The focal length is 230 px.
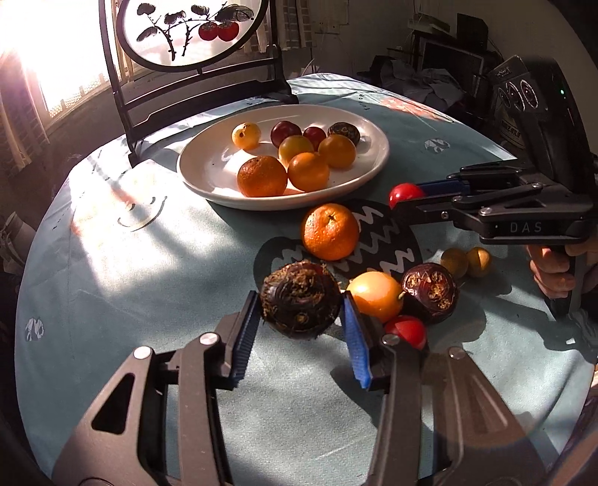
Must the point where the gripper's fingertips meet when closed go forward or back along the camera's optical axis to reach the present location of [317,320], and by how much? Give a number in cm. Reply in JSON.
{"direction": "back", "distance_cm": 2.6}

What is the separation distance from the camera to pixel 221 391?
11.5 cm

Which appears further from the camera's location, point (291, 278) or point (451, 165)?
point (451, 165)

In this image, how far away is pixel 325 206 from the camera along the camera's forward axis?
17.4 centimetres

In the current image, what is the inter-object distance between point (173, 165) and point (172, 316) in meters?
0.233

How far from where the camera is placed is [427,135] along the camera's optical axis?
31.2cm

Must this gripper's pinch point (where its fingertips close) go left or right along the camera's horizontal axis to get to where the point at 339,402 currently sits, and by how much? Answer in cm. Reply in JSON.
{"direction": "right", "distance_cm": 2.5}

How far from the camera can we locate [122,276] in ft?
0.553

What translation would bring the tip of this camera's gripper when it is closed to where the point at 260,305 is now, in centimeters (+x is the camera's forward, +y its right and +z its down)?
(-1.7, -2.0, 0.1)

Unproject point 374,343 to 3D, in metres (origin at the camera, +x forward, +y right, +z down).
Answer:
(0.077, 0.029, 0.040)

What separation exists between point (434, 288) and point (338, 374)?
0.084 metres

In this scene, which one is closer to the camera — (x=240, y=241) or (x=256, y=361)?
(x=256, y=361)

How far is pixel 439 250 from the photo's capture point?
0.181 metres

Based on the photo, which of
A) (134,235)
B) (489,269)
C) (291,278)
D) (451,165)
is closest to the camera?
(291,278)

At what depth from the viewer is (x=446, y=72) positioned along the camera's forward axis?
87.0 centimetres

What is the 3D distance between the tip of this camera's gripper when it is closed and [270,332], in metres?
0.038

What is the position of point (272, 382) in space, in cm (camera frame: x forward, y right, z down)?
(12.1, -1.6, 8.9)

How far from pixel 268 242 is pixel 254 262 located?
20 millimetres

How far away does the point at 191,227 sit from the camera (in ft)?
0.685

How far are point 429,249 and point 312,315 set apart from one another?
139 mm

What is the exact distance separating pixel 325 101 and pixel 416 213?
0.406 metres

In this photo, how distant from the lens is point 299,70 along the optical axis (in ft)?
3.201

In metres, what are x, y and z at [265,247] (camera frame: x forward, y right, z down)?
(0.188, -0.027, 0.009)

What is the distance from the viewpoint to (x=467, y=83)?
0.855 m

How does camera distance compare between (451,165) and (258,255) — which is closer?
(258,255)

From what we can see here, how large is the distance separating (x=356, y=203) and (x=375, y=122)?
21.9 centimetres

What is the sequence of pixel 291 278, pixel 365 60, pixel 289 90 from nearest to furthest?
pixel 291 278 < pixel 289 90 < pixel 365 60
